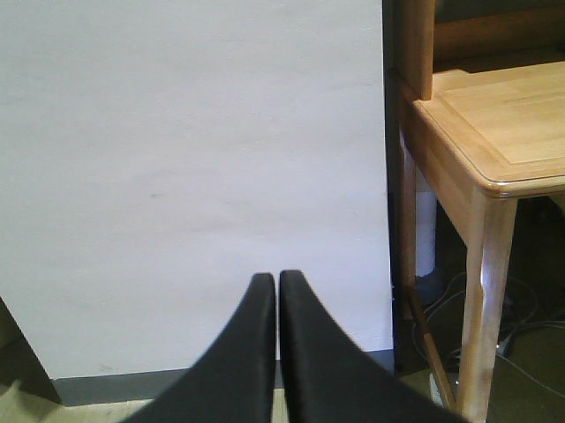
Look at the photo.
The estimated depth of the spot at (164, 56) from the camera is 28.2in.
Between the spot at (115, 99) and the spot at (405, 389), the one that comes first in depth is the spot at (405, 389).
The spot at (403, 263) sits 46.4in from the camera.
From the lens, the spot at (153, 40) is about 27.6in away.
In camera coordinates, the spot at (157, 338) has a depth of 41.4in.
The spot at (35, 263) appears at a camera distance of 36.9in.
